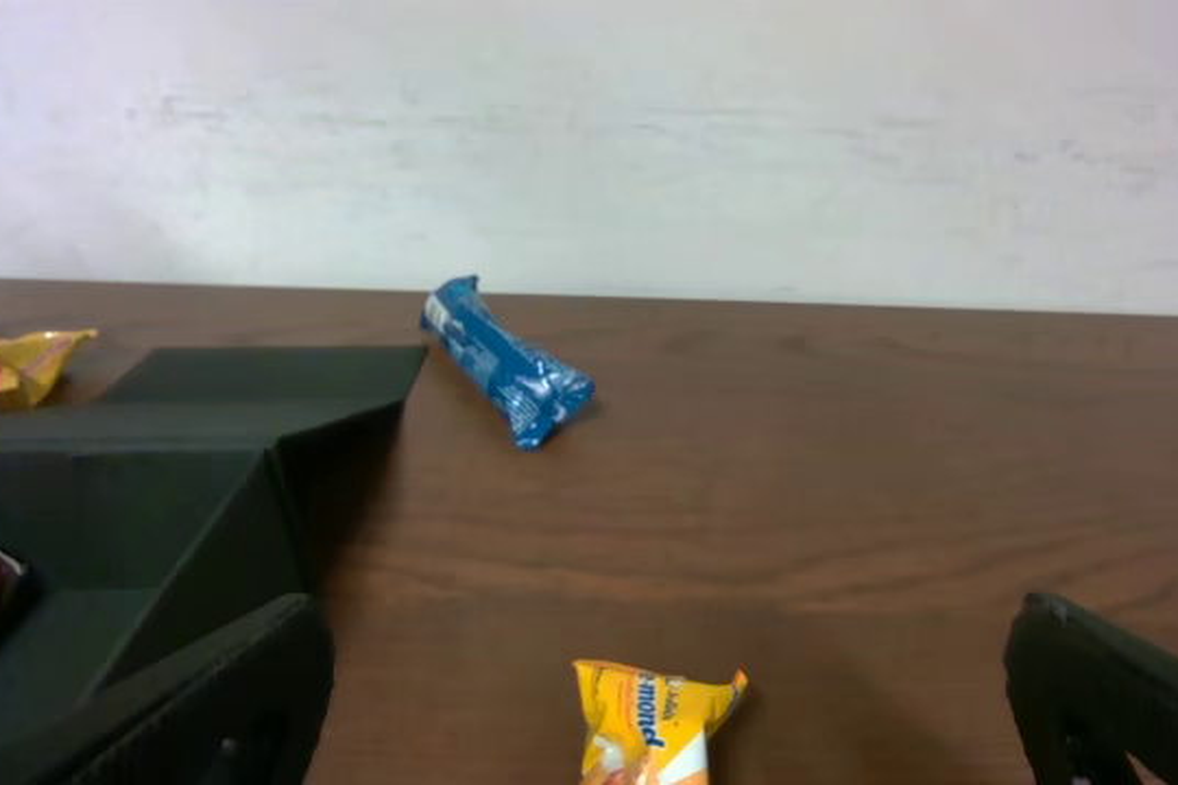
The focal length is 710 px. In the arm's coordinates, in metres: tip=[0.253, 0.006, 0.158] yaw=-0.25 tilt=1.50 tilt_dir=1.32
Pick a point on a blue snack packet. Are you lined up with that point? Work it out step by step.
Blue snack packet: pixel (531, 384)
Going straight down, the gripper lands: below the image
Error right in the image: about -0.080 m
Error up in the image: about 0.305 m
Image right, in the arm's axes = (cos(yaw), sin(yaw)) = (cos(-0.25), sin(-0.25)) = (0.969, -0.247)
Image up, in the arm's axes = (-sin(yaw), cos(yaw)) = (0.247, 0.969)
Move = error right * image right + error up * image up = -0.080 * (0.969, -0.247) + 0.305 * (0.247, 0.969) = (-0.002, 0.315) m
Target = tip + move = (0.253, 0.006) + (-0.002, 0.315) = (0.251, 0.321) m
Length of the move = sqrt((-0.002)^2 + 0.315^2) = 0.315 m
Lined up (within 0.02 m)? 0.315 >= 0.02, so no
